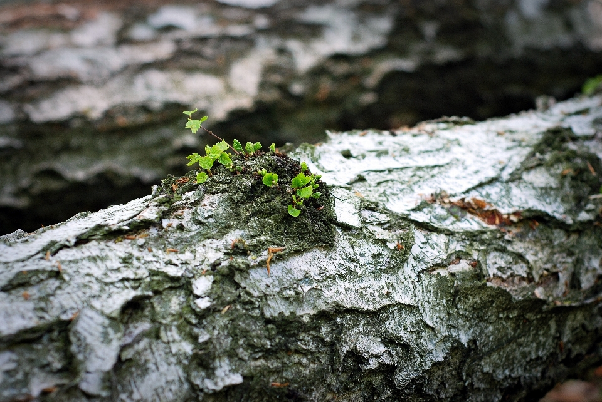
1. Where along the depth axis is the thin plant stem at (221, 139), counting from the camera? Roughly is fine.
32 cm.
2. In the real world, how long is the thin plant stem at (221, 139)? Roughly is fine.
3 cm.
